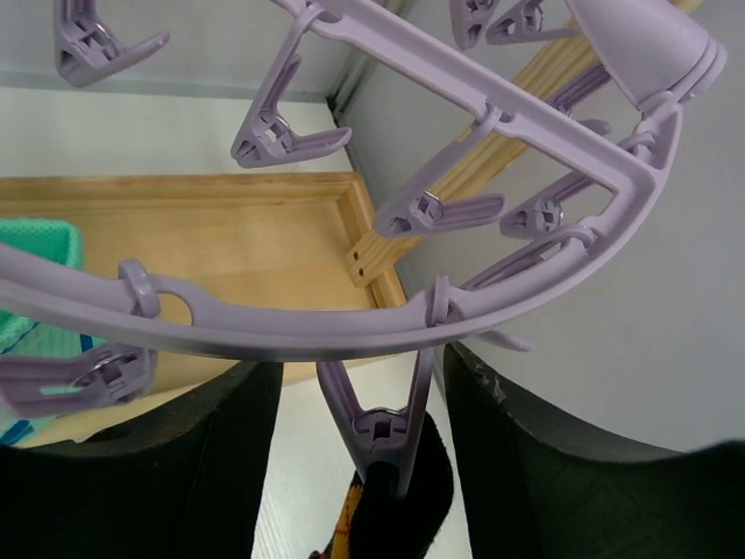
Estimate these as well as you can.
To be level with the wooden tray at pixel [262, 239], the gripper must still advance 0.31 metres.
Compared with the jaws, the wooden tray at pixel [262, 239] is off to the left.
